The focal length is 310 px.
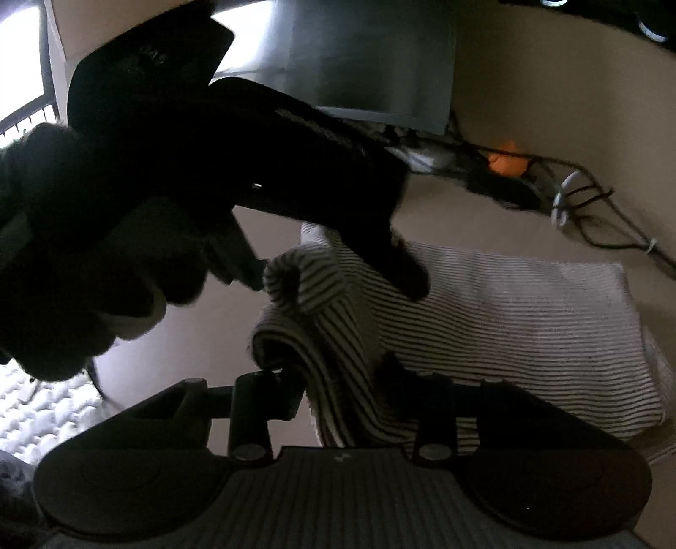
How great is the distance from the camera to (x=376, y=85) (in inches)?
14.46

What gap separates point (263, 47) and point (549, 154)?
0.53m

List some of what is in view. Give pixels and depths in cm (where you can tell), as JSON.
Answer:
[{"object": "monitor", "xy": [368, 63], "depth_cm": 35.7}, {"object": "garment", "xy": [507, 317]}]

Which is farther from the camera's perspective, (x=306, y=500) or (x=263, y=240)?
(x=263, y=240)

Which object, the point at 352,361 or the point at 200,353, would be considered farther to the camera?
the point at 200,353

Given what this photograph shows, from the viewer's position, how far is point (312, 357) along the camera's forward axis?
0.11 meters

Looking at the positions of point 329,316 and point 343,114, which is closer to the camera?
point 329,316

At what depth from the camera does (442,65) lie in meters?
0.29

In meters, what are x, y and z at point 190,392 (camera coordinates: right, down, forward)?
(-0.046, 0.032, 0.082)

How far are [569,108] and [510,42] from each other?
12.6cm

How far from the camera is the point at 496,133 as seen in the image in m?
0.40

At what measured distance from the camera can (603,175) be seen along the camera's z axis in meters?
0.30

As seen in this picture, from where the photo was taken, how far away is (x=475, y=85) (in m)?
0.38

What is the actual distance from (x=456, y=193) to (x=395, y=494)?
42.1cm

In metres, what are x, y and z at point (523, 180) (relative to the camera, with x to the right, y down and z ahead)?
(0.245, -0.145, 0.362)

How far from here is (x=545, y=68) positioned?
282 mm

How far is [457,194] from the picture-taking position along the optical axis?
0.40 metres

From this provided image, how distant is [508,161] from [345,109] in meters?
0.25
